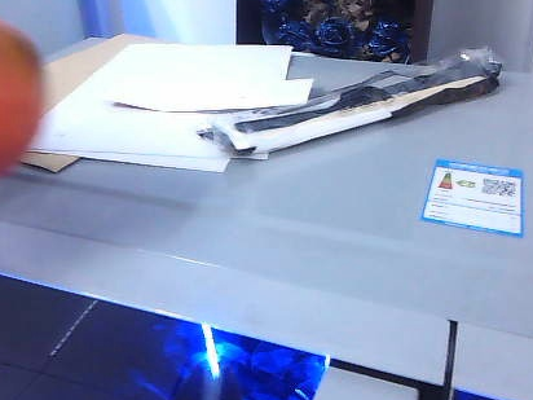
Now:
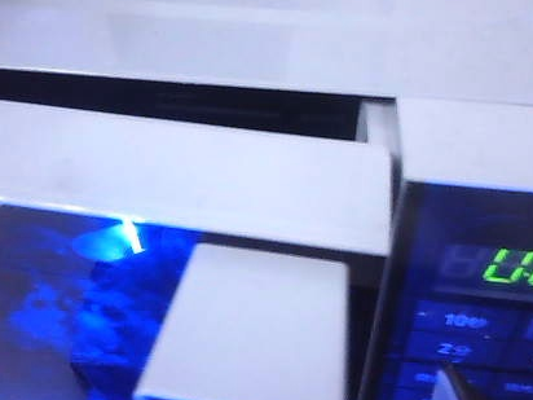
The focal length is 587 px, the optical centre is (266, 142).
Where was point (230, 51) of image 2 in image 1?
[342, 267]
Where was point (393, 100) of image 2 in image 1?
[456, 323]
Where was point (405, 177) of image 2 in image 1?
[450, 386]
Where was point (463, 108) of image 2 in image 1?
[505, 338]
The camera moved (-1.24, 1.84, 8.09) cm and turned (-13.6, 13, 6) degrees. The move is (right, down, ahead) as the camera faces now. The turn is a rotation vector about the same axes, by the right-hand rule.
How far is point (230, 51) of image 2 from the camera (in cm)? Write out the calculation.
Same point in image 1: (342, 267)
Lens distortion: small
With the camera's turn undone = (342, 267) rotated by (13.6, -13, -6) degrees = (213, 124)
Disparity in y = 124 - 51 = 73 px
Pixels from centre = 124 - 142 = -18 px
Depth = (focal length × move down - pixels from centre × move ahead) / disparity = (587 × 1.84 - (-18) × 8.09) / 73 = (1080.08 - (-145.62)) / 73 = 1225.7 / 73 = 16.8 cm
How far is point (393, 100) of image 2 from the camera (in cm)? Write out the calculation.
Same point in image 1: (456, 323)
Lens distortion: small
With the camera's turn undone = (456, 323) rotated by (13.6, -13, -6) degrees = (321, 161)
Disparity in x = 321 - 393 = -72 px
Pixels from centre = 321 - 266 = 55 px
Depth = (focal length × move right - pixels from centre × move ahead) / disparity = (587 × (-1.24) - 55 × 8.09) / (-72) = (-727.88 - 444.95) / (-72) = -1172.83 / (-72) = 16.3 cm
